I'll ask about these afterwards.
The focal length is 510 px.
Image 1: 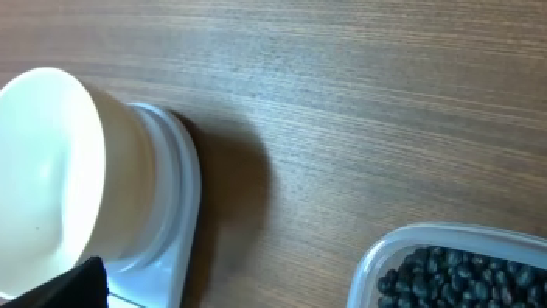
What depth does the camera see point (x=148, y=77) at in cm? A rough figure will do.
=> 49 cm.
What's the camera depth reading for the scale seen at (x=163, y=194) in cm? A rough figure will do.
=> 41 cm.
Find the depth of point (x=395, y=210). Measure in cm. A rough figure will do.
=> 34 cm.
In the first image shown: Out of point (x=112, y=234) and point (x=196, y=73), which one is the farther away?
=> Point (x=196, y=73).
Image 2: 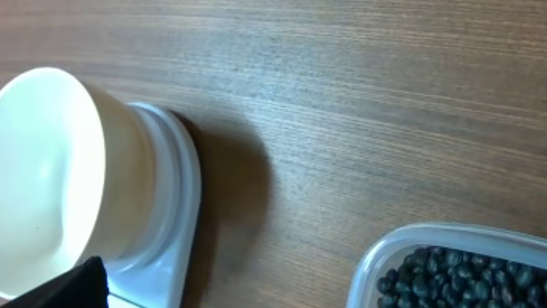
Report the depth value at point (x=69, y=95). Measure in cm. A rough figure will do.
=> 42 cm.
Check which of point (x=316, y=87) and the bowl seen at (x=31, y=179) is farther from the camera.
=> The bowl seen at (x=31, y=179).
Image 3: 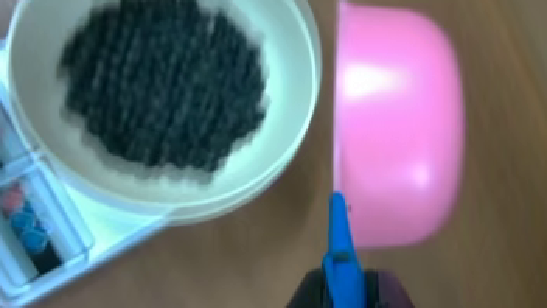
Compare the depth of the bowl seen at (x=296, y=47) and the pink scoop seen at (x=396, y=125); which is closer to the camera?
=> The pink scoop.
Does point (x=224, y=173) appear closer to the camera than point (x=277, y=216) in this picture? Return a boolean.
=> True
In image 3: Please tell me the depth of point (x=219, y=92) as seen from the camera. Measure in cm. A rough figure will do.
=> 35 cm.
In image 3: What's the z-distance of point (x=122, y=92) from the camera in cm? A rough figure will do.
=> 33 cm.
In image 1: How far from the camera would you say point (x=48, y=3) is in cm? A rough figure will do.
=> 59 cm.
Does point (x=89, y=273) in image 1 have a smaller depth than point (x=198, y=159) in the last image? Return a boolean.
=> True
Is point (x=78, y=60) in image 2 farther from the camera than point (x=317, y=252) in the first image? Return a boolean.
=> True
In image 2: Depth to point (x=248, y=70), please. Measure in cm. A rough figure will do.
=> 42 cm.
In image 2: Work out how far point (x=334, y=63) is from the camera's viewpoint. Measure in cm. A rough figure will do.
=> 38 cm.
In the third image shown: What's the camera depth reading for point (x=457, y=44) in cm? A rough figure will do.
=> 45 cm.
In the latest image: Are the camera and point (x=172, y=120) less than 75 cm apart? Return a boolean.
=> True
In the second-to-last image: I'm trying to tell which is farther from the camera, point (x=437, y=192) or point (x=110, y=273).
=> Point (x=110, y=273).
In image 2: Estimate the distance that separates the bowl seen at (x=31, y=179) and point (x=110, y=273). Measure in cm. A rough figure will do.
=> 11 cm.
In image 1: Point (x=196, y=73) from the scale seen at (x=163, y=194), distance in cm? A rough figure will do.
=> 11 cm.
